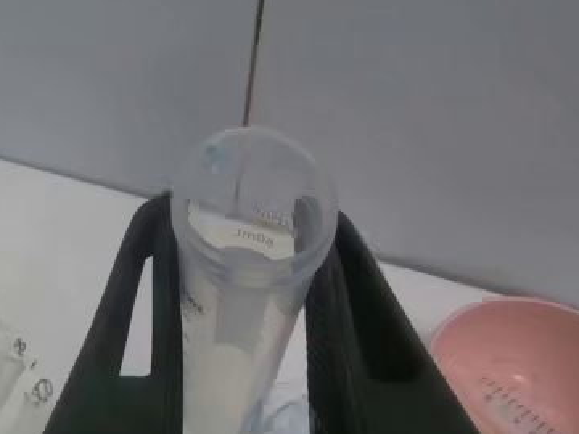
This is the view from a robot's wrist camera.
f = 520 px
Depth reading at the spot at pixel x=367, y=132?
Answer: Approximately 366mm
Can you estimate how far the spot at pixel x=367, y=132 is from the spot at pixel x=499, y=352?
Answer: Approximately 173mm
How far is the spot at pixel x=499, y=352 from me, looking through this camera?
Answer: Approximately 378mm
